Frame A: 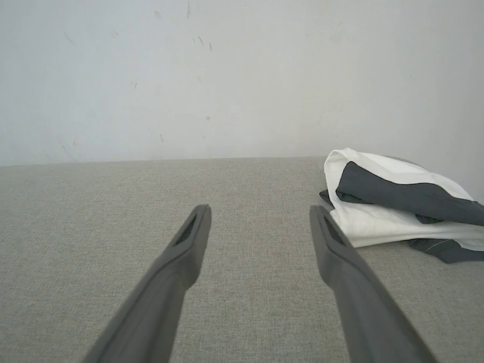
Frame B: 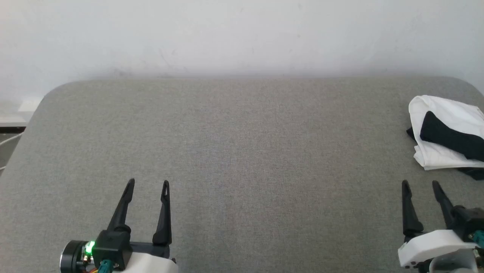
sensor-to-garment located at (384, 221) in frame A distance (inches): 9.8
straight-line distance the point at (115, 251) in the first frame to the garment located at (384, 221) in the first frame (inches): 11.2
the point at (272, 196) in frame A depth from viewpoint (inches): 13.8
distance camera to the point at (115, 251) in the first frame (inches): 10.7
